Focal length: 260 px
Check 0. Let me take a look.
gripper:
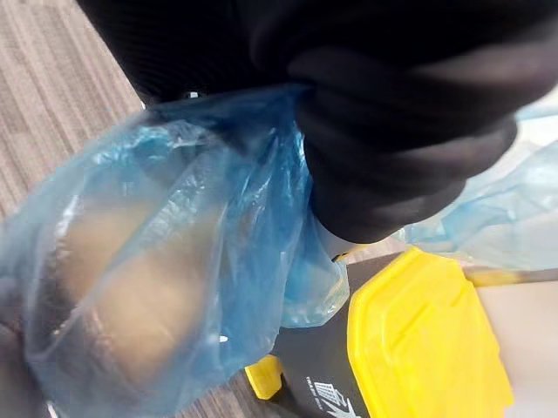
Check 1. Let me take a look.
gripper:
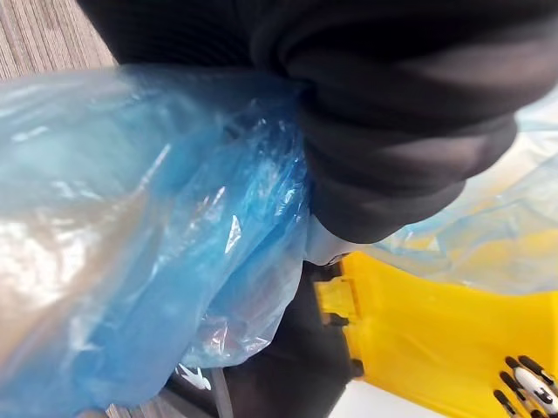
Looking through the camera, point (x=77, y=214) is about 9.2 centimetres away.
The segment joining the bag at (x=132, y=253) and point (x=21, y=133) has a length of 5.4 centimetres.
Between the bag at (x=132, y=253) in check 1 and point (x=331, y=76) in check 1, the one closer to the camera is point (x=331, y=76) in check 1.
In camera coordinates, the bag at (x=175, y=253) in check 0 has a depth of 7.8 centimetres.
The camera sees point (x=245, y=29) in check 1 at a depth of 8.3 centimetres.
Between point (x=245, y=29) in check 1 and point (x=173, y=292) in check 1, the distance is 9.6 centimetres.
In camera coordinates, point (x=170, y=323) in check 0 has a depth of 8.3 centimetres.
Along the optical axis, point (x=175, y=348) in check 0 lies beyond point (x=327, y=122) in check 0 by 2.3 centimetres.
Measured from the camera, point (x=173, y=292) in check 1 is 10.3 centimetres away.
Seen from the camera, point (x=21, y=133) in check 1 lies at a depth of 8.9 centimetres.
